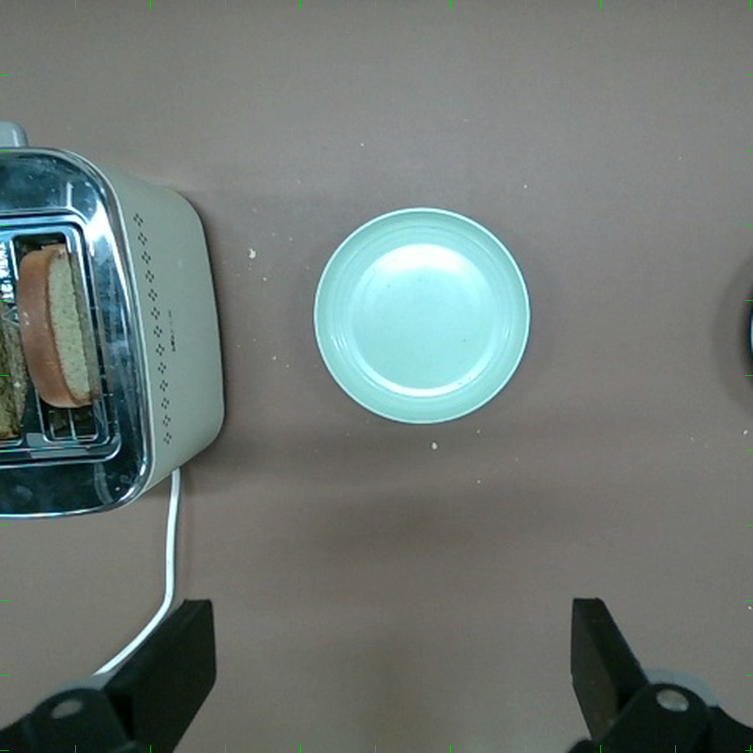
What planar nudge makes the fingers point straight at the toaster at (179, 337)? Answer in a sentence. Aligning the claw with the toaster at (179, 337) in the end effector's frame takes 7.5 in left and 2.8 in up.
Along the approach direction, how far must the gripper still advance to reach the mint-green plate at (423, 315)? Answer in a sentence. Along the tool axis, the mint-green plate at (423, 315) sits beyond the tool tip by 16.8 in.
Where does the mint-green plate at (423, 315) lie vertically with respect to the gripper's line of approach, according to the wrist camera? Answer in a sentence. Relative to where the jaws point in the wrist view, the mint-green plate at (423, 315) is 3.5 in up.
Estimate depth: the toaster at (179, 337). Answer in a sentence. In this image, the depth of the toaster at (179, 337) is roughly 18.9 in.
